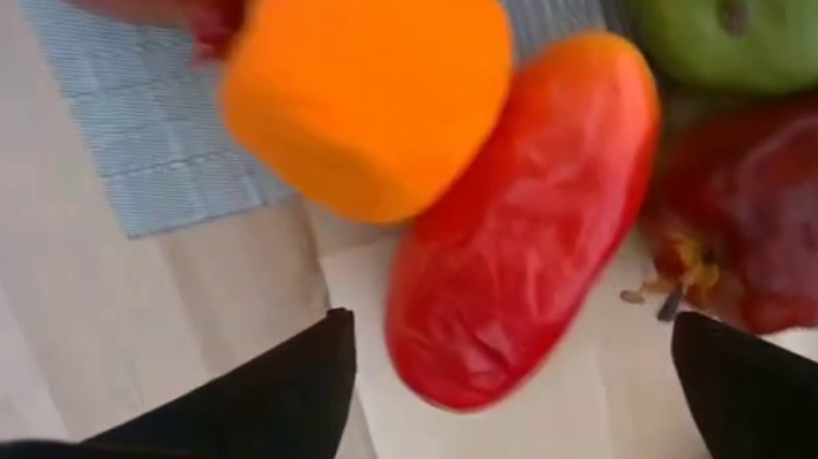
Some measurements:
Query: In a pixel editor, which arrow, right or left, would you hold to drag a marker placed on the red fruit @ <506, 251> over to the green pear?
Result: right
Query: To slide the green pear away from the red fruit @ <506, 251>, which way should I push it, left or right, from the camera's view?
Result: right
